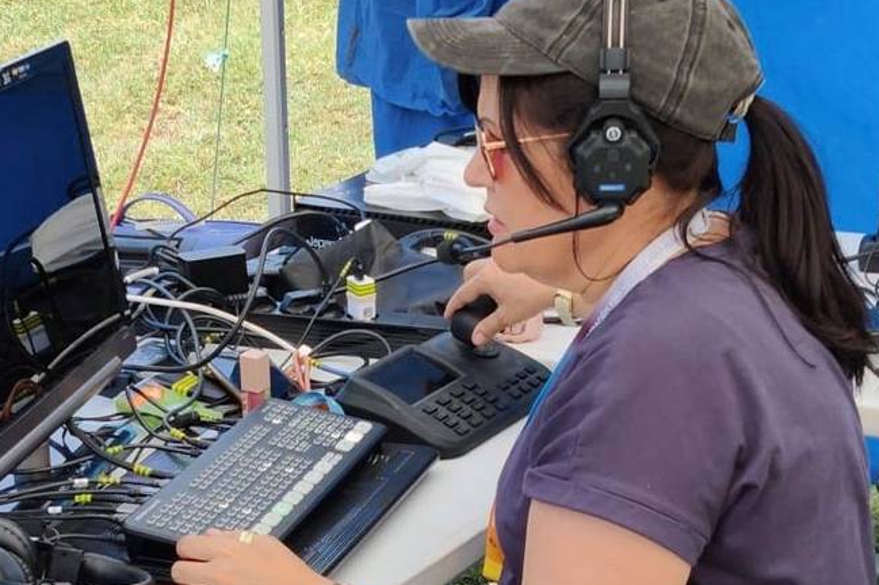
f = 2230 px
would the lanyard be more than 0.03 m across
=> No
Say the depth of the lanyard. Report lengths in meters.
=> 1.99
